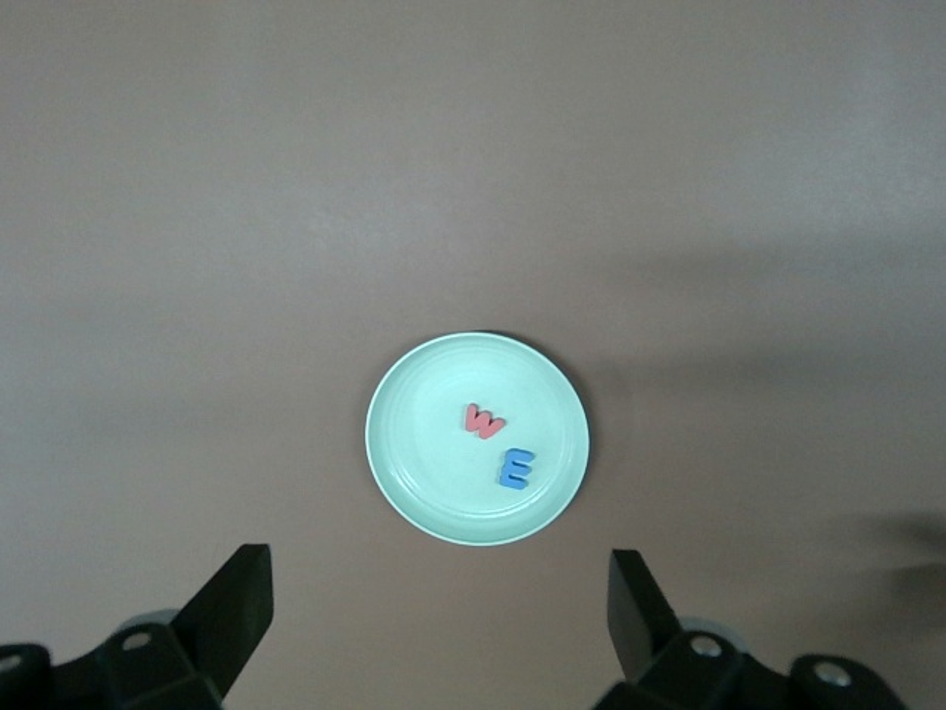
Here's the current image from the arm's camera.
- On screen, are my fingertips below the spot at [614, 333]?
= yes
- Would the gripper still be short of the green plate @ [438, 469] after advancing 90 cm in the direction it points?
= no
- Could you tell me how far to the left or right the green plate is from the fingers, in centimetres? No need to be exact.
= 3 left
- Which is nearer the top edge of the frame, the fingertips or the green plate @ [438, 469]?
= the green plate @ [438, 469]
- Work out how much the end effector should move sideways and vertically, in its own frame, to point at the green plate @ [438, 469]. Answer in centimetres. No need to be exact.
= 3 left, 7 down
